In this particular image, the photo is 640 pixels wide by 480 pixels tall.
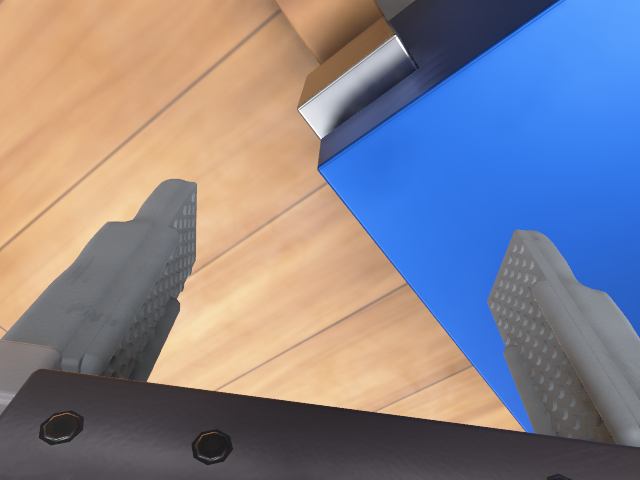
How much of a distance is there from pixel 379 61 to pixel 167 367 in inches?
15.38

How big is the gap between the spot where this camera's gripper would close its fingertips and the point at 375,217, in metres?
0.079

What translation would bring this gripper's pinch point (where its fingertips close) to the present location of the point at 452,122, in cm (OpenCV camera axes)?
(4.6, -5.1, 5.3)

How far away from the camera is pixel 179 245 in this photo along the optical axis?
134 mm

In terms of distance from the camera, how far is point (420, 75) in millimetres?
224

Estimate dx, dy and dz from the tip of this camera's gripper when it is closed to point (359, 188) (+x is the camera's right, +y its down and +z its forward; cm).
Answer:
(0.9, -2.5, 7.0)

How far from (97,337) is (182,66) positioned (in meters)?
0.310

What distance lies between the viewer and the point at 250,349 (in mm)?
486

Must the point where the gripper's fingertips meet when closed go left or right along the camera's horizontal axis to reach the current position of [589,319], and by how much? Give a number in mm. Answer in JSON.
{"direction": "right", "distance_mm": 51}

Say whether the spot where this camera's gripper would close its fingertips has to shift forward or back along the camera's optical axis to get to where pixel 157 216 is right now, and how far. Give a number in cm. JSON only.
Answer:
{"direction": "back", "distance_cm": 3.0}

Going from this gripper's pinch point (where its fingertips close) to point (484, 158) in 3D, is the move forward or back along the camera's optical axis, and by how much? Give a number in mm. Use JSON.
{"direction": "forward", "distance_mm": 60}

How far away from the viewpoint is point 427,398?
20.06 inches

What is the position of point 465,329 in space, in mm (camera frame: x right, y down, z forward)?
(77, 47, 260)

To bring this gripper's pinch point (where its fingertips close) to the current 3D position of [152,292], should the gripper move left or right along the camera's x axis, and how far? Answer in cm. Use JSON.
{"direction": "left", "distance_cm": 4.8}

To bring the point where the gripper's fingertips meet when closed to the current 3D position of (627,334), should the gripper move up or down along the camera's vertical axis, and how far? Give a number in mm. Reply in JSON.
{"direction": "down", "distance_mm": 19}

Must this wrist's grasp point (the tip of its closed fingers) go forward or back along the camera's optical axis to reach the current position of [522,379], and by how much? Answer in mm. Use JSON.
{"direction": "back", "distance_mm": 28}

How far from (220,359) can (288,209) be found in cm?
18.4

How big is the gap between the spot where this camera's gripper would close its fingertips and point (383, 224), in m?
0.081

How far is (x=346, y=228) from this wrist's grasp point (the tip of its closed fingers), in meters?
0.262

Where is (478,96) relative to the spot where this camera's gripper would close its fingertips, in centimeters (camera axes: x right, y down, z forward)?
(5.5, -6.0, 4.7)
